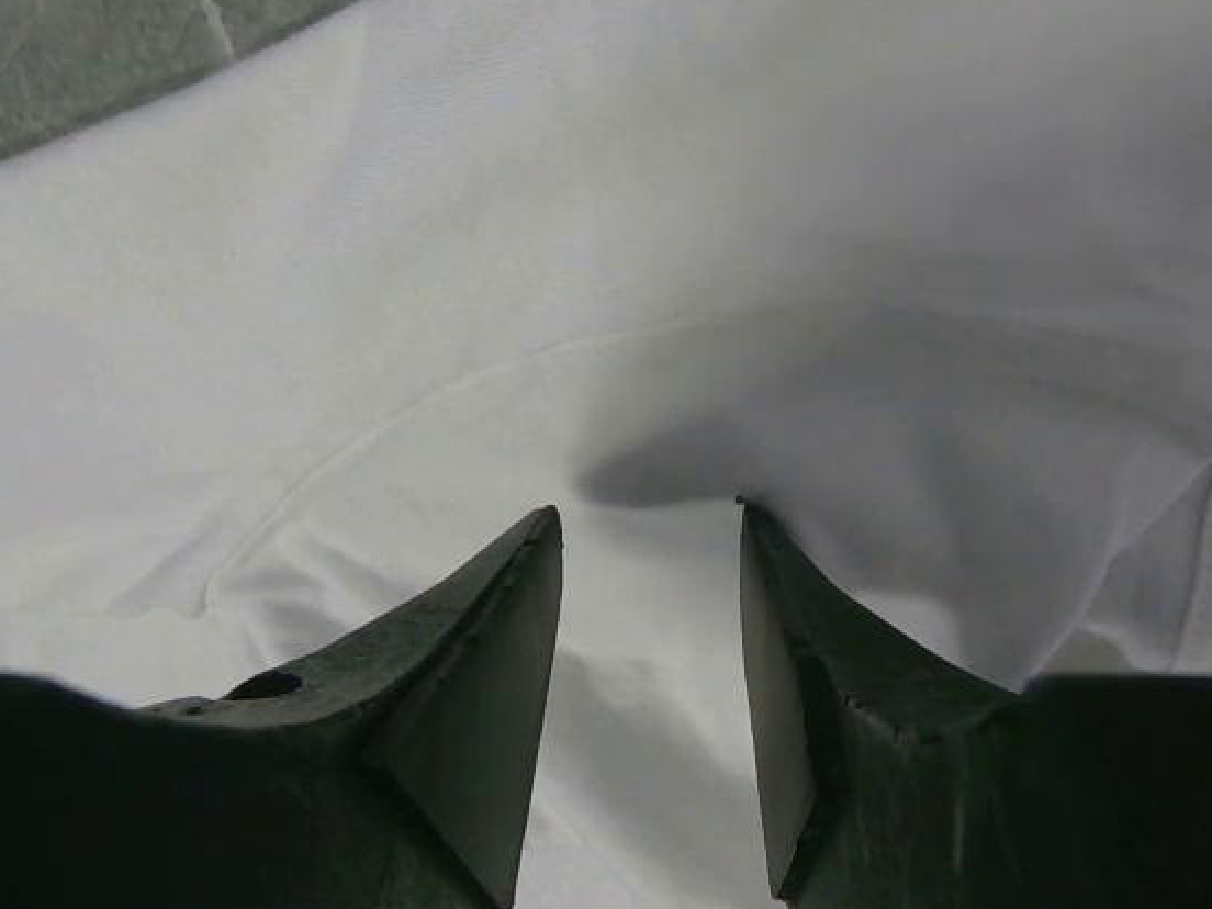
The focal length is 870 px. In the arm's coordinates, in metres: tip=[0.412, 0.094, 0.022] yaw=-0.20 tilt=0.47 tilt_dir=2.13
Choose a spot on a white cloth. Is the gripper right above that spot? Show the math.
White cloth: pixel (921, 225)
Where the gripper would land: (655, 518)
Error right in the image ~ 0.037 m
Error up in the image ~ 0.058 m
Image right, in the arm's axes = (cos(yaw), sin(yaw)) = (cos(-0.20), sin(-0.20)) = (0.980, -0.199)
Image up, in the arm's axes = (-sin(yaw), cos(yaw)) = (0.199, 0.980)
Move = error right * image right + error up * image up = 0.037 * (0.980, -0.199) + 0.058 * (0.199, 0.980) = (0.048, 0.049) m
New position = tip + move = (0.412, 0.094) + (0.048, 0.049) = (0.460, 0.143) m
Distance to move = sqrt(0.048**2 + 0.049**2) = 0.069 m
Lined up (within 0.02 m)? 0.069 >= 0.02, so no
